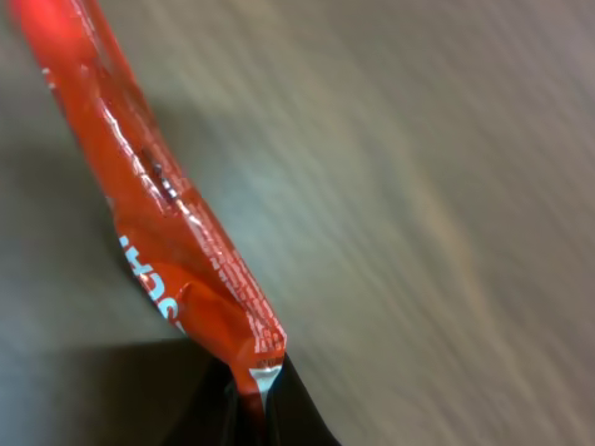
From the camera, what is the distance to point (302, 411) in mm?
64

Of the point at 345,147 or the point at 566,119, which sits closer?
the point at 345,147

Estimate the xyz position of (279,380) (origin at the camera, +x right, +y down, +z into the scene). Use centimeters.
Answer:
(-0.3, 2.9, 7.4)

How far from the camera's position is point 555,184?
13.9cm

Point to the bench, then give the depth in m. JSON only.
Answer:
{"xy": [487, 186], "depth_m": 0.128}

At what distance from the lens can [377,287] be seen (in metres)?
0.113

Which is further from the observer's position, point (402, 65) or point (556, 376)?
point (556, 376)

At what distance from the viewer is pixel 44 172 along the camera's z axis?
0.081 meters

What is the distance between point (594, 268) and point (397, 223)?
80 millimetres

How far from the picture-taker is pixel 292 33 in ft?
0.337

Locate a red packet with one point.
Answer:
(162, 223)

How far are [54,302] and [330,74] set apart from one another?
0.086 meters

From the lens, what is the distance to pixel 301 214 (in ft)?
0.341

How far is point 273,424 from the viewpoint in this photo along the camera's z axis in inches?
2.42

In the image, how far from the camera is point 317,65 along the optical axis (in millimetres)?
105

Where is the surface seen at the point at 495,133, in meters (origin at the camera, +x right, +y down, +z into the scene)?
(0.060, -0.027, 0.129)

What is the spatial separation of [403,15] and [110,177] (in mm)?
90

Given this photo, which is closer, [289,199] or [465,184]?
[289,199]

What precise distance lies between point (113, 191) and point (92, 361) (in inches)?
1.49
